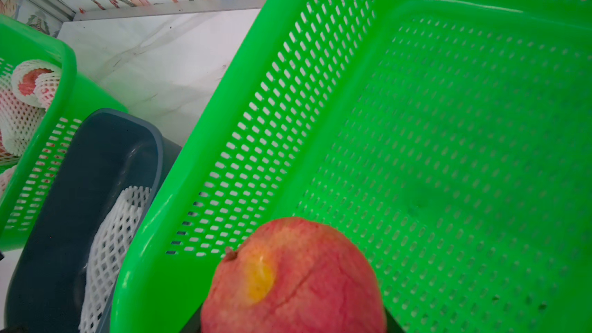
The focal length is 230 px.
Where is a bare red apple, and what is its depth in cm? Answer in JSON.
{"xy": [295, 318], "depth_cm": 5.7}
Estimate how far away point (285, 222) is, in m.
0.08
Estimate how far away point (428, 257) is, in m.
0.17
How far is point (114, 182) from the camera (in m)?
0.31
